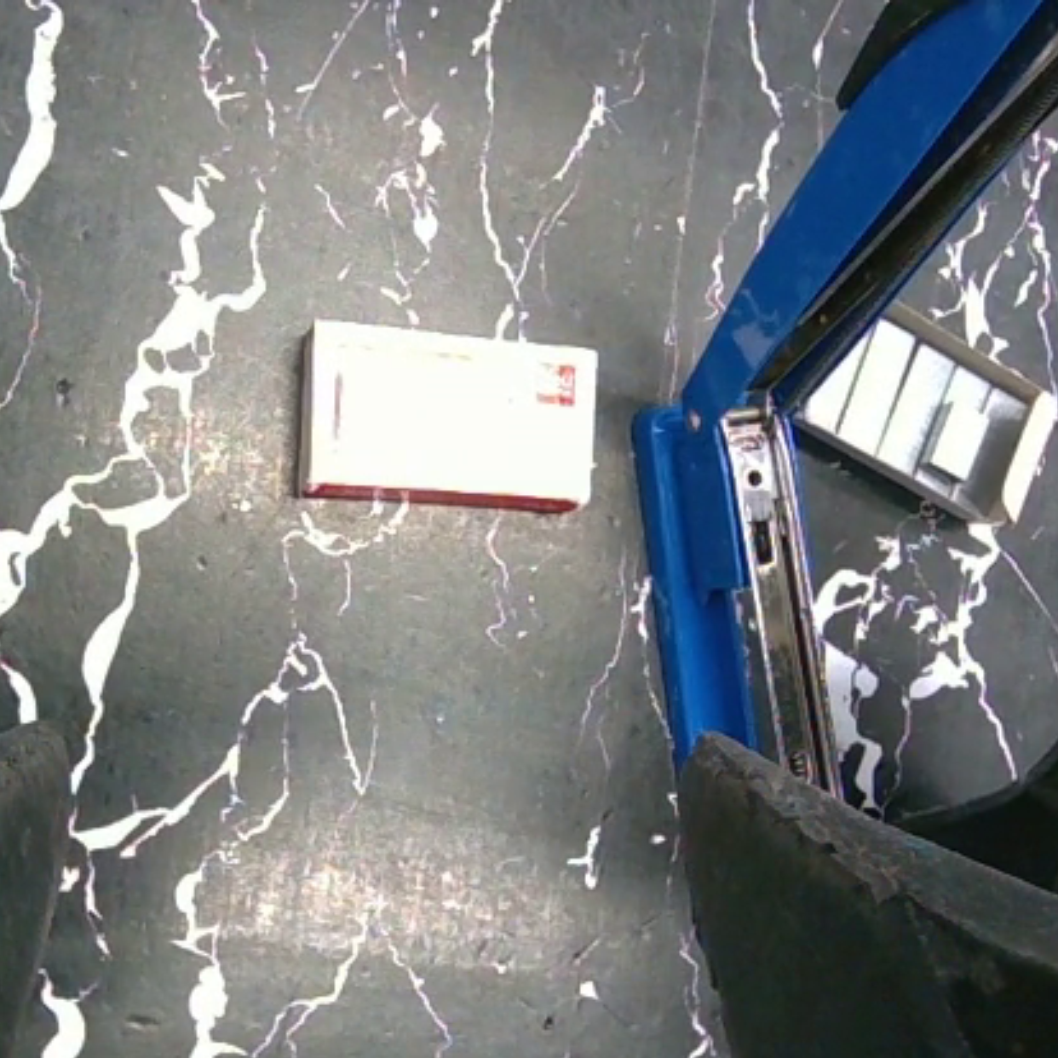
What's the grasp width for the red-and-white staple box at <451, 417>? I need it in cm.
3.9cm

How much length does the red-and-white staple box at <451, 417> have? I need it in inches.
2.7in

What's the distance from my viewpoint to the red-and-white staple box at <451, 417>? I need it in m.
0.256m

